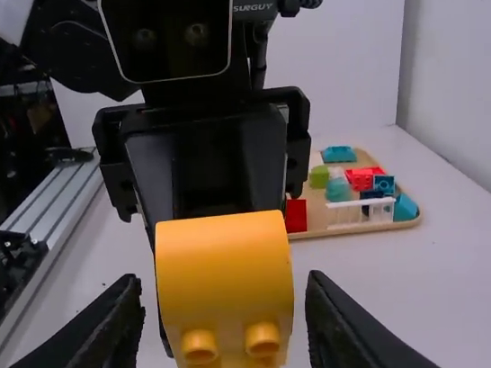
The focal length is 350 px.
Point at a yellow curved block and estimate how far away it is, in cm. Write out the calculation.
Position in the image: (223, 266)
Opposite edges: (159, 303), (292, 290)
Span in pixels = √((292 − 159)² + (303 − 290)²) = 134 px
Physical span ≈ 3.1 cm
Distance from the camera = focal length × physical span / span in pixels = 350 × 3.1 / 134 = 8.1 cm
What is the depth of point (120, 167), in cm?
16.2
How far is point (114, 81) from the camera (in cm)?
22.3
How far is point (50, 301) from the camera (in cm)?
45.4
